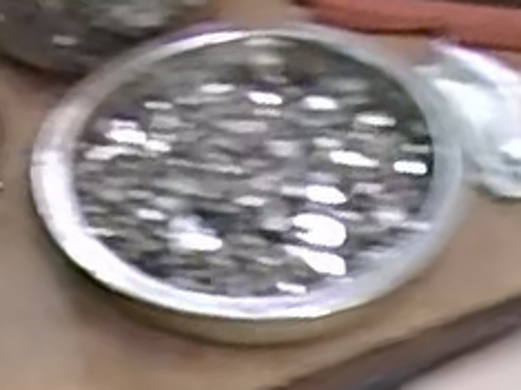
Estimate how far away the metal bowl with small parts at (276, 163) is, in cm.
41.9
